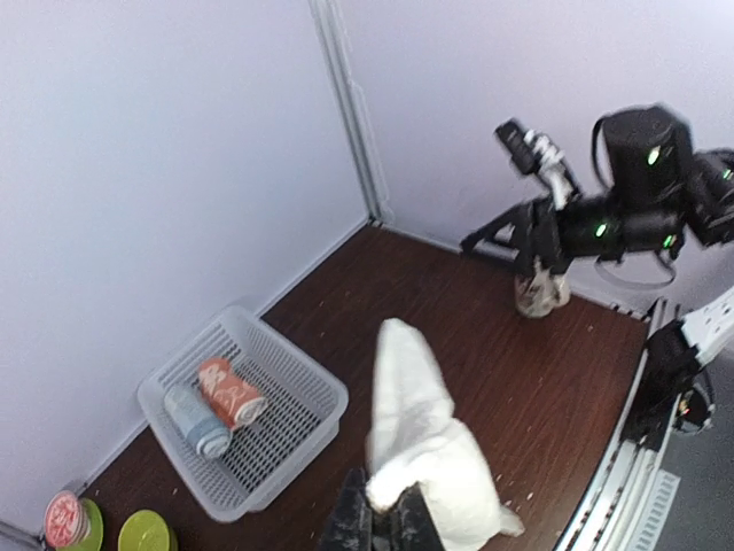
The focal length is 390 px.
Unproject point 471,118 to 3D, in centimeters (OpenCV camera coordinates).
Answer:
(17.8, -31.4, 66.1)

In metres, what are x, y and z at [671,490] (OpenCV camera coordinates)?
(0.413, 0.285, 0.380)

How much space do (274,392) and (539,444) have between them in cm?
45.4

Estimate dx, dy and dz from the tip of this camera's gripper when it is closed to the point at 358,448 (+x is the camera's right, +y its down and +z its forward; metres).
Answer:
(-0.029, 0.195, 0.468)

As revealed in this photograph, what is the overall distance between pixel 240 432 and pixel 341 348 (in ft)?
0.79

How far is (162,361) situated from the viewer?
684mm

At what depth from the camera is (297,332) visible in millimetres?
766

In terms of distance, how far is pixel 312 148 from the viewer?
810mm

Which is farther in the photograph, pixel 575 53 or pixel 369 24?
pixel 369 24

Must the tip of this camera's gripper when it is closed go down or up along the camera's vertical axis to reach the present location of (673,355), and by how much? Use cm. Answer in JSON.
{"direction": "down", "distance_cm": 3.6}

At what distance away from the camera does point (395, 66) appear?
684mm

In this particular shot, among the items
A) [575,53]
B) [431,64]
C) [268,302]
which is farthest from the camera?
[268,302]

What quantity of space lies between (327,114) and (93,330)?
657mm

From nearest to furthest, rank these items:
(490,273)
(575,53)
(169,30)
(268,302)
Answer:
(575,53)
(169,30)
(490,273)
(268,302)

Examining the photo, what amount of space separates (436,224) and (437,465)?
874mm

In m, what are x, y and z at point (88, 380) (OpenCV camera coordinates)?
(-0.534, 0.173, 0.566)

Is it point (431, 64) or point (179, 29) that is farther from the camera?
point (431, 64)

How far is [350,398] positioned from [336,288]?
27.9 cm

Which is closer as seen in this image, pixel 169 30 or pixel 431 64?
pixel 169 30

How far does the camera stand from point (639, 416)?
0.47m

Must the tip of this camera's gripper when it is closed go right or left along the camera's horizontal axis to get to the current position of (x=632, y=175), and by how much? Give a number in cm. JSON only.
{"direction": "right", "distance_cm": 18.4}

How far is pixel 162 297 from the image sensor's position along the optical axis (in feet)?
2.14

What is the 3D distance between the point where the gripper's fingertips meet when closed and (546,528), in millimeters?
470

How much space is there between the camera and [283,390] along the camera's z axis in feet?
2.16

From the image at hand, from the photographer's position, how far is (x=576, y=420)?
0.51m

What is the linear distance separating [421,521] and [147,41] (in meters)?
0.71

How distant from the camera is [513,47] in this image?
510 mm
